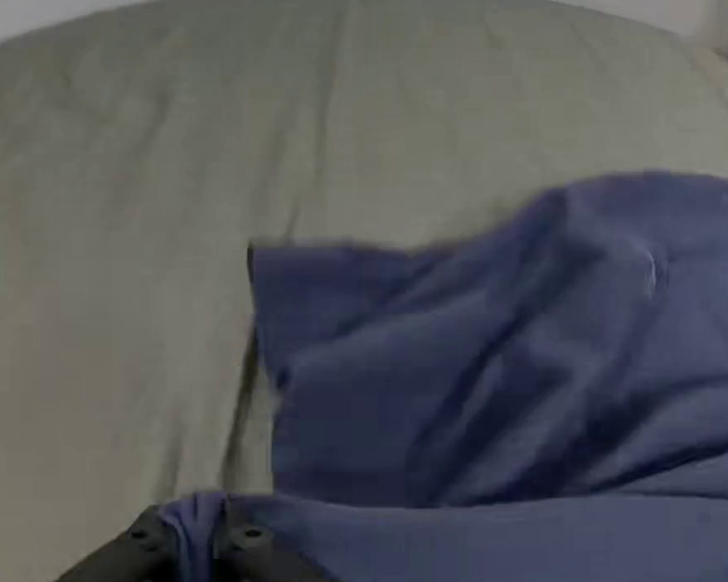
Is the spot at pixel (101, 162) nearer than 61 cm to the camera or not?
Yes
Do you think the spot at pixel (542, 199) or the spot at pixel (9, 334) is closer to the camera? Reply in plain English.
Between the spot at pixel (542, 199) and the spot at pixel (9, 334), the lens is nearest to the spot at pixel (9, 334).
Give me the range from the camera to the spot at pixel (150, 549). [centimeters] Reply in plain English.
The spot at pixel (150, 549) appears at a camera distance of 7.7 cm.
What is the depth value of the spot at pixel (275, 110)? [centimeters] Reply in plain English.
The distance from the camera to the spot at pixel (275, 110) is 30.0 cm.
Out of the spot at pixel (201, 356) and the spot at pixel (434, 132), which one is the farther away? Reply in plain English.
Between the spot at pixel (201, 356) and the spot at pixel (434, 132), the more distant from the lens is the spot at pixel (434, 132).
